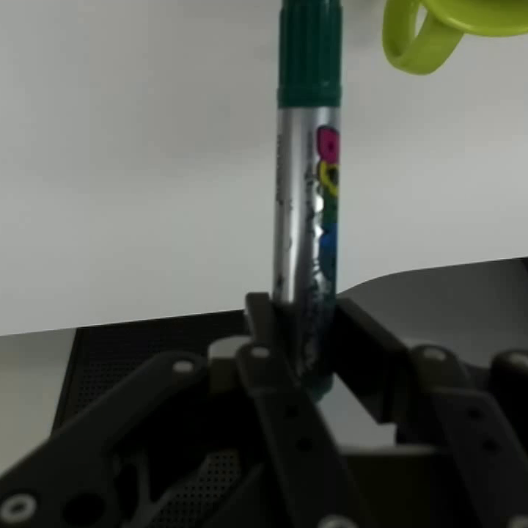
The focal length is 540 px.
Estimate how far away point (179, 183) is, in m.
0.397
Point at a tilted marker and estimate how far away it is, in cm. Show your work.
Position in the image: (306, 190)
Endpoints: (275, 188), (338, 190)
Size in pixels = √((338 - 275)² + (190 - 188)²) = 63 px
True size ≈ 1.8 cm
Distance from the camera = focal length × true size / size in pixels = 540 × 1.8 / 63 = 15.4 cm
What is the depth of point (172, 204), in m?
0.413
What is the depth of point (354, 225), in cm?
42.0
